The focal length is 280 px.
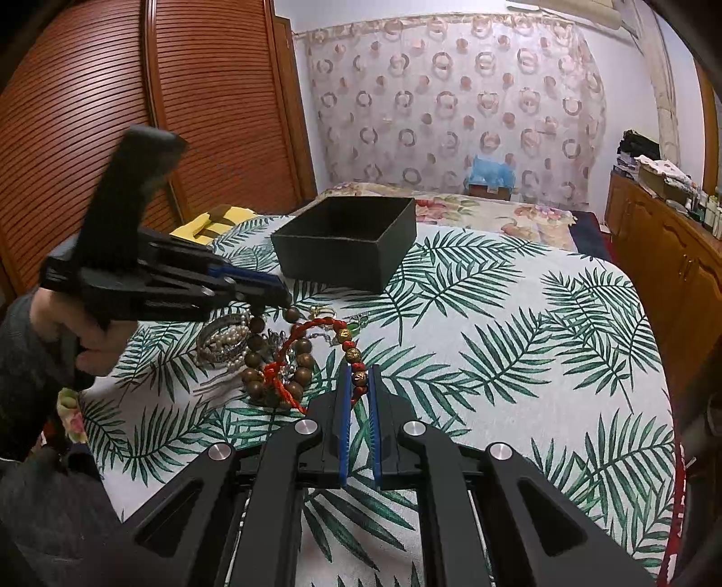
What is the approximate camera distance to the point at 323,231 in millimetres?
376

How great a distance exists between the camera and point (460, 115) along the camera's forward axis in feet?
5.187

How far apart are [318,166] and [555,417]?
2557mm

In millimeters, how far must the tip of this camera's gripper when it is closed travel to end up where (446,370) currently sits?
90

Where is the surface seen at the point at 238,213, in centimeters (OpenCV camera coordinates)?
(-38.8, -29.2, 79.7)

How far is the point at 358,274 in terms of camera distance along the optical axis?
272 millimetres

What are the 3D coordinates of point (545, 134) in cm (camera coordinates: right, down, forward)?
(130.6, -119.4, 135.3)

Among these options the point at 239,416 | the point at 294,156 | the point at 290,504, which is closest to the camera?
the point at 290,504

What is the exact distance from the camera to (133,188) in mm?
98

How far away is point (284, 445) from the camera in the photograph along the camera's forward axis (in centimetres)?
6.8

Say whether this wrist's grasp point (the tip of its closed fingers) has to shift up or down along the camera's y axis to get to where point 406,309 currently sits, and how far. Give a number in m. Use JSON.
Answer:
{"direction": "up", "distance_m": 0.032}

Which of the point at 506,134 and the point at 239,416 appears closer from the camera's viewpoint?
the point at 239,416

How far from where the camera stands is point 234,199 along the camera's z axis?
41.87 inches

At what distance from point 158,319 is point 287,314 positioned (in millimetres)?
109

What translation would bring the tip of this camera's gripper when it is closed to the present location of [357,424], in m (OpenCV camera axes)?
(-0.002, 0.042, 0.041)

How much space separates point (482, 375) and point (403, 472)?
0.464 feet

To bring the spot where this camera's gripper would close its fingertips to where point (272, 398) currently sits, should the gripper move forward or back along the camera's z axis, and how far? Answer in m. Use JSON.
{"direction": "forward", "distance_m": 0.057}

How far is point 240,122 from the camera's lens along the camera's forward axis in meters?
0.954

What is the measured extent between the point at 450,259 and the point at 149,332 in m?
0.382

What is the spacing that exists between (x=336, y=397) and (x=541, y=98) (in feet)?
7.284

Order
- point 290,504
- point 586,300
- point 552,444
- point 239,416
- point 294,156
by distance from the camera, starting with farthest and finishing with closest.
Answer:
point 294,156, point 586,300, point 239,416, point 552,444, point 290,504

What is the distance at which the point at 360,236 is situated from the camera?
379 millimetres

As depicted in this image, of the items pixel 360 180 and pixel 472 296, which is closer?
pixel 472 296

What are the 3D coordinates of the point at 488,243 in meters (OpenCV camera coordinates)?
(0.164, -0.078, 0.322)

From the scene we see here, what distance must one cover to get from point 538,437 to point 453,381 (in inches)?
2.94

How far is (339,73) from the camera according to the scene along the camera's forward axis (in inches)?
65.28

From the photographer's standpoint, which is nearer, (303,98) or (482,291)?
(482,291)
